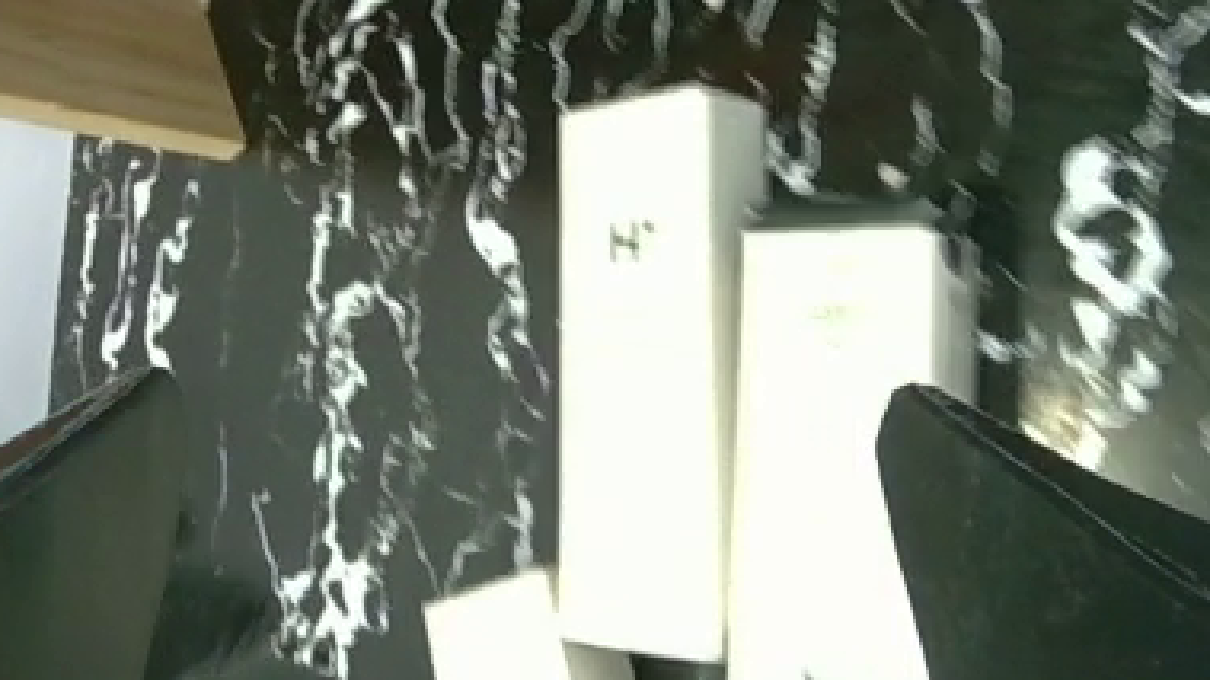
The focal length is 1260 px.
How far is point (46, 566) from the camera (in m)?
0.111
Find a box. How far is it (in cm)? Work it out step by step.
Position in the image: (665, 180)
Edges: (662, 94), (662, 656)
Span in the image = 656 - 94 = 562 px
Real span: about 16.4 cm
Distance from the camera = focal length * real span / span in the image = 1260 * 16.4 / 562 = 36.8 cm
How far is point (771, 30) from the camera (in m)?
0.397
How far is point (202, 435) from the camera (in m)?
0.575
